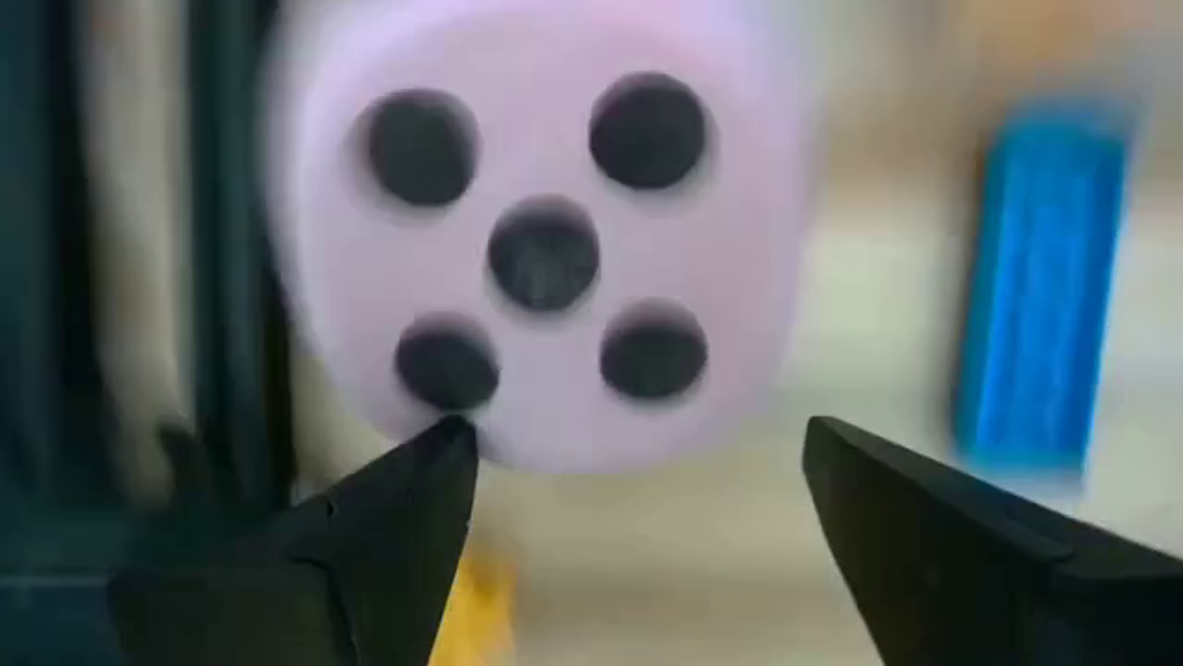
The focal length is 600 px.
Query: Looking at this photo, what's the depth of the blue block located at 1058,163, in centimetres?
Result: The z-distance from the camera to the blue block located at 1058,163 is 15.5 cm.
